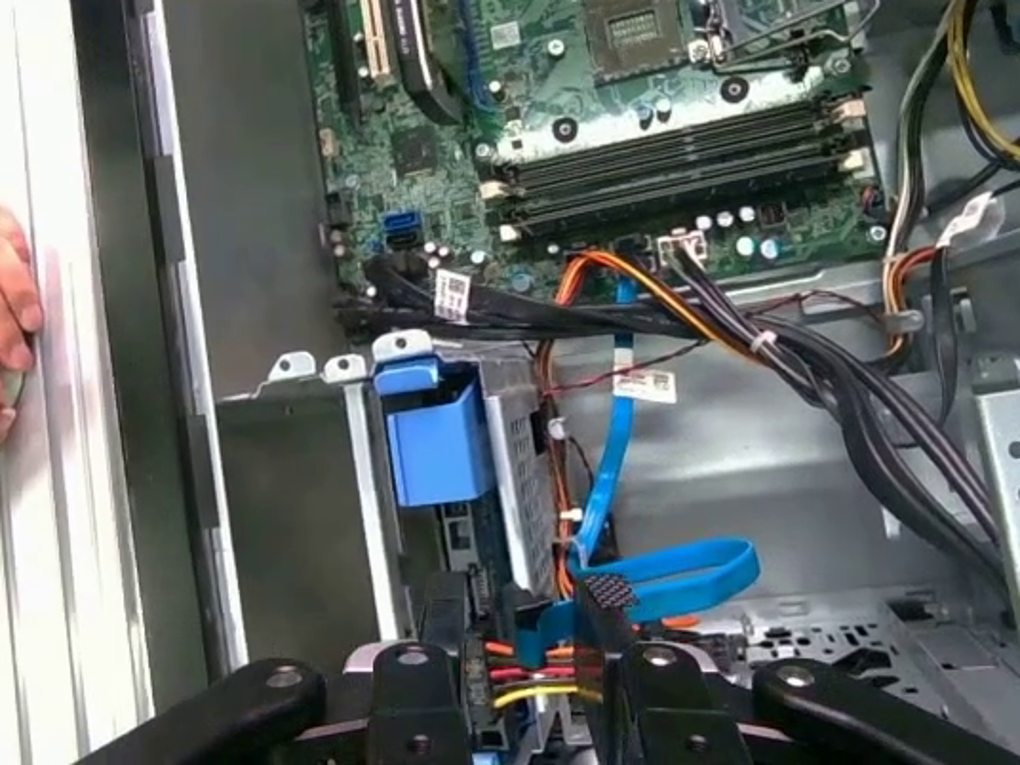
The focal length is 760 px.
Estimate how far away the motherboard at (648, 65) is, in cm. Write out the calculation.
Actual size ≈ 25.2 cm
Opposite edges: (313, 81), (856, 56)
Apparent size = sqrt((856 - 313)^2 + (81 - 56)^2) = 544 px
Distance = focal length * actual size / apparent size = 760 * 25.2 / 544 = 35.2 cm
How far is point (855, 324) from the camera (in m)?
0.318
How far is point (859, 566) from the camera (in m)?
0.322
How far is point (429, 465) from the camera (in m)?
0.207
